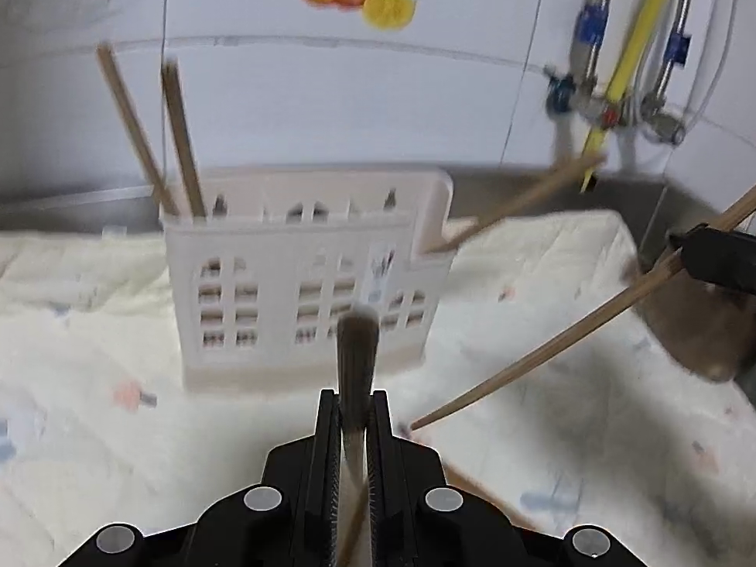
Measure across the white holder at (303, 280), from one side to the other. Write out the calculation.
Real size ~ 15.6 cm
Edge pixels: (307, 169), (309, 387)
Size in the image = sqrt((309 - 307)**2 + (387 - 169)**2) = 218 px
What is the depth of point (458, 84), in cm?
40.2
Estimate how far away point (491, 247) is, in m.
0.479
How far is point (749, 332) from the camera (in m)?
0.357
